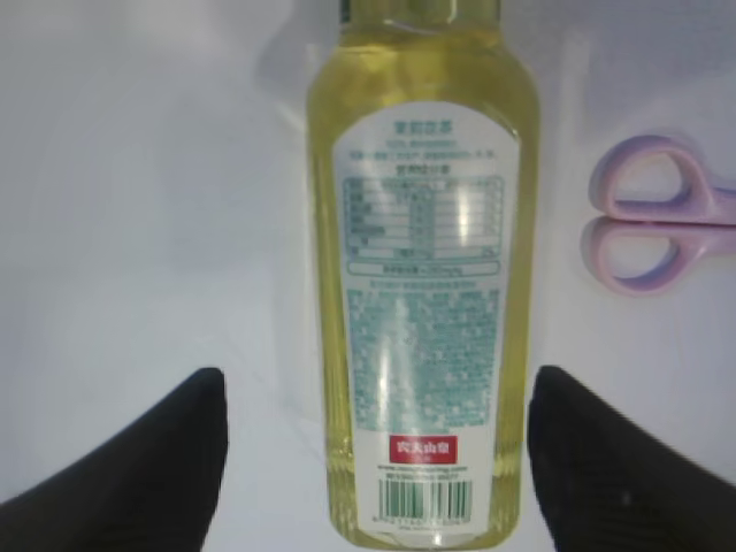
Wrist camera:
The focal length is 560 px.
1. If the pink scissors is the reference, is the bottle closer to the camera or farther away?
closer
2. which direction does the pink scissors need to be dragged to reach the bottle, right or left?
left
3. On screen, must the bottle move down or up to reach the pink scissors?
down
